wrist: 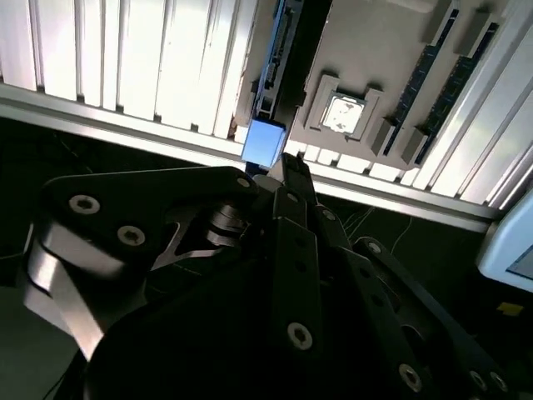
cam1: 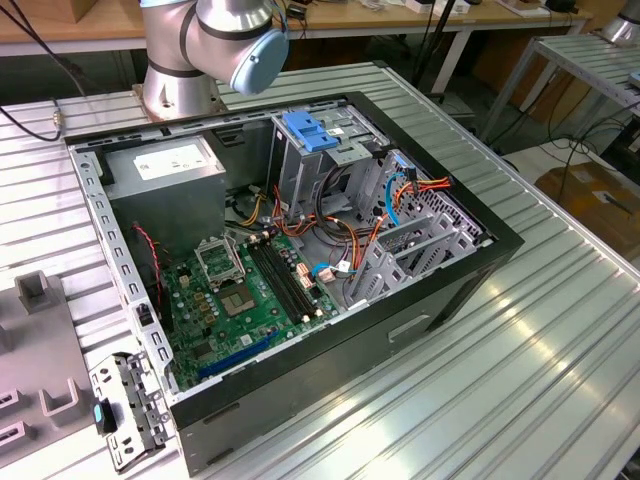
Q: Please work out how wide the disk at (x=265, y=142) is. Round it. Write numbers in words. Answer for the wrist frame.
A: two centimetres
